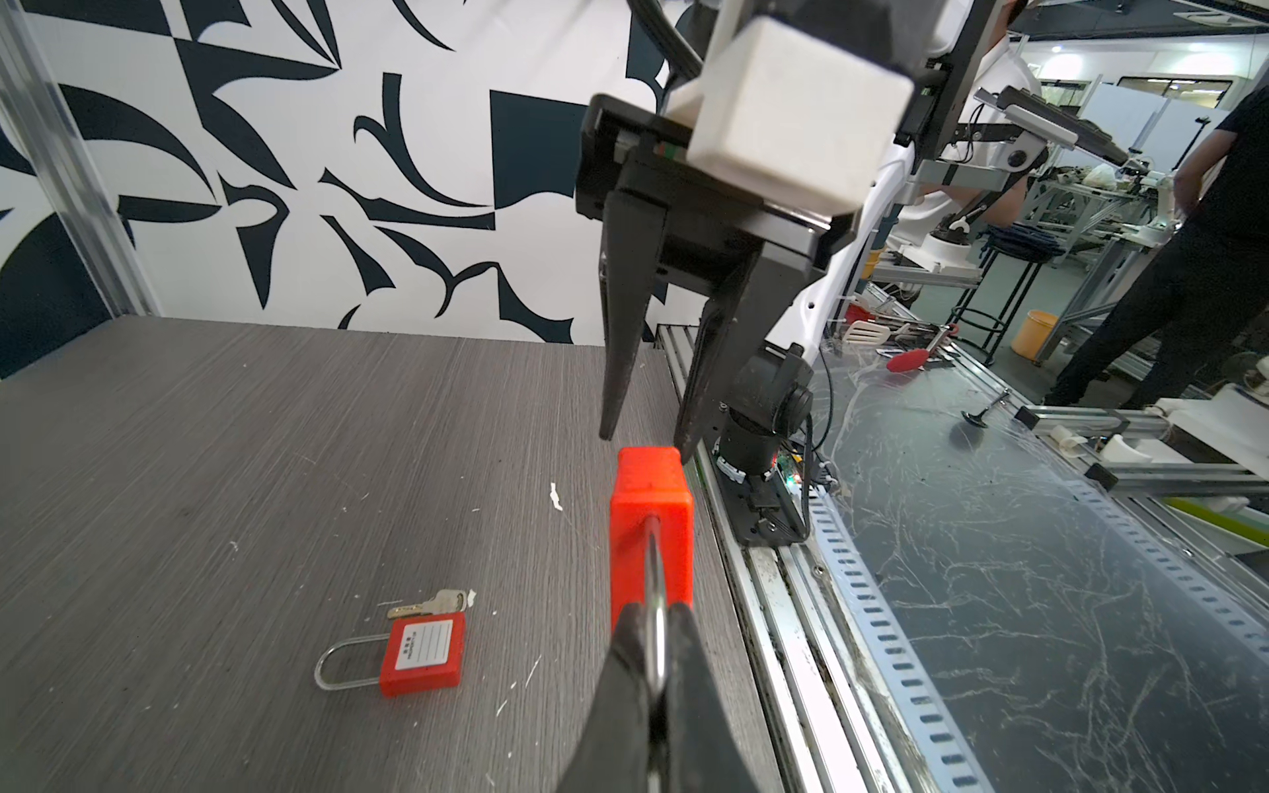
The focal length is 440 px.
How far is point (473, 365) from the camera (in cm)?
58.4
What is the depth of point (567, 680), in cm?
30.4
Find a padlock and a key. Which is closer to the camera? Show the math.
Padlock: at (425, 640), depth ≈ 29.3 cm
Key: at (451, 601), depth ≈ 33.4 cm
Compare the depths: 29.3 < 33.4
Answer: padlock
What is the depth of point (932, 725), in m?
0.31
